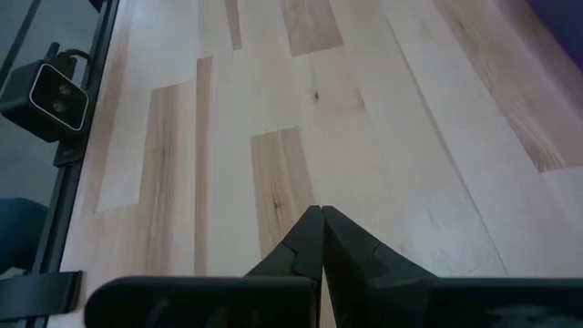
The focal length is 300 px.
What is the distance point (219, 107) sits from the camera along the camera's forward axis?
0.245 meters

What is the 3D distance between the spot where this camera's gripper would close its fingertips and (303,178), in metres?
0.094

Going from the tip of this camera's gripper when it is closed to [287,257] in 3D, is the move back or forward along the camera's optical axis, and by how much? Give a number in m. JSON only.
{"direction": "back", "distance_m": 0.043}

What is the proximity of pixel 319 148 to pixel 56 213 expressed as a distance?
0.204 m

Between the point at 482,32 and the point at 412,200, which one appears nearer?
the point at 412,200

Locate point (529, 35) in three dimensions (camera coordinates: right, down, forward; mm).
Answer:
(186, -103, 229)

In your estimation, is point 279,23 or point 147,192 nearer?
point 147,192

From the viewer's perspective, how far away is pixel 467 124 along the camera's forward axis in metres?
0.202

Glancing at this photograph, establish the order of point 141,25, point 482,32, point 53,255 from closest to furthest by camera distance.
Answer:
point 53,255, point 482,32, point 141,25

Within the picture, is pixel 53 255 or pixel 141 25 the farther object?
pixel 141 25

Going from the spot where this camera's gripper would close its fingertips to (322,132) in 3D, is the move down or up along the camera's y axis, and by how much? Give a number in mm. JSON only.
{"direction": "up", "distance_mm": 43}

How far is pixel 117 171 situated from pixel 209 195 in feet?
0.276

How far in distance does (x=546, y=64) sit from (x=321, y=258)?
0.251 m

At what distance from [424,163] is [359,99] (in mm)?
69

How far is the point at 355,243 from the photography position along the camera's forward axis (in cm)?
7.4

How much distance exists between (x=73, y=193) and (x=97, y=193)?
22 millimetres

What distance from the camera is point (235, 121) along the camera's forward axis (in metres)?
0.235

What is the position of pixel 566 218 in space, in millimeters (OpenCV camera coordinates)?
(155, 29, 165)

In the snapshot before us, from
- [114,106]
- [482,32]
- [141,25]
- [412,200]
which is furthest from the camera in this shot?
[141,25]

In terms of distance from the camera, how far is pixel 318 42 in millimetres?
262

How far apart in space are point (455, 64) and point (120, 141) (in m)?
0.276

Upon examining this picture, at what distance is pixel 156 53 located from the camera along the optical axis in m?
0.291

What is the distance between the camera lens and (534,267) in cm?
15.7

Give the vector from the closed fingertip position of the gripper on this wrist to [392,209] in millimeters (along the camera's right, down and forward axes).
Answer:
(52, 8, 74)

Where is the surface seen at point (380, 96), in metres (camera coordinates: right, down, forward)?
(0.067, -0.053, 0.224)

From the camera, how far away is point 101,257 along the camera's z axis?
19.9 cm

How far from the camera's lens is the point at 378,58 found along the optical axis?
24.2 centimetres
